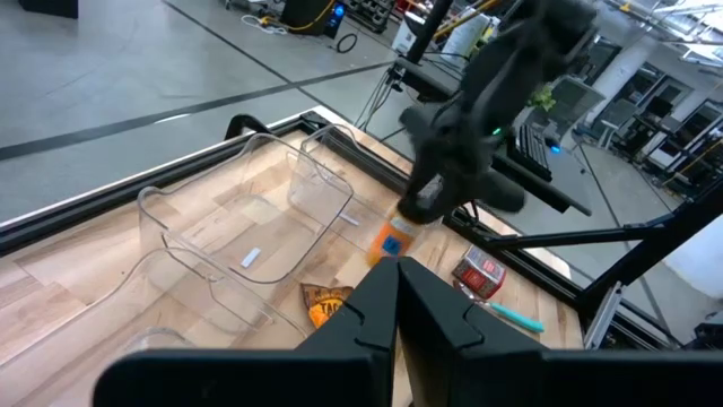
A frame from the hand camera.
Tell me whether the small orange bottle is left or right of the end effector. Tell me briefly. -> That's right.
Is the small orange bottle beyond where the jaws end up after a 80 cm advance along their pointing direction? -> No
